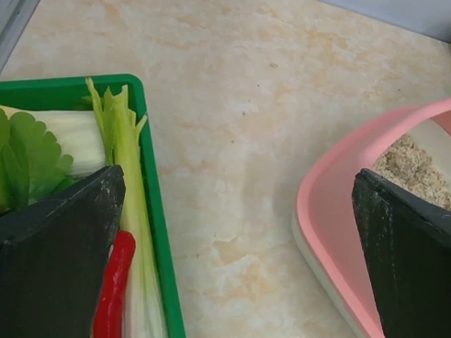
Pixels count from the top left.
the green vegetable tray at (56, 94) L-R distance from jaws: left: 0.201 m
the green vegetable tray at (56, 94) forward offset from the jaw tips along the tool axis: 0.234 m
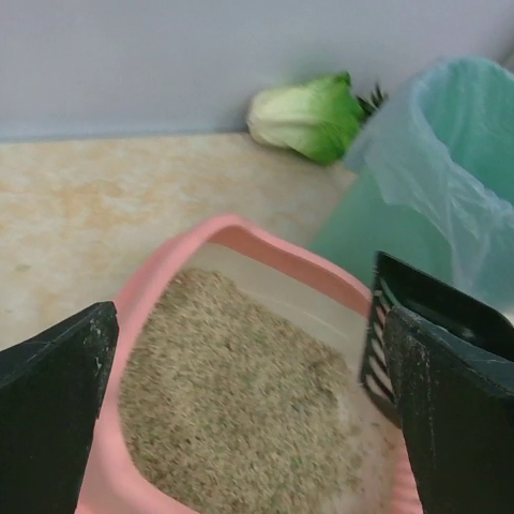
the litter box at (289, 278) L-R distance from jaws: right: 0.045 m
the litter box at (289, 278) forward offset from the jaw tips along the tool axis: 0.209 m
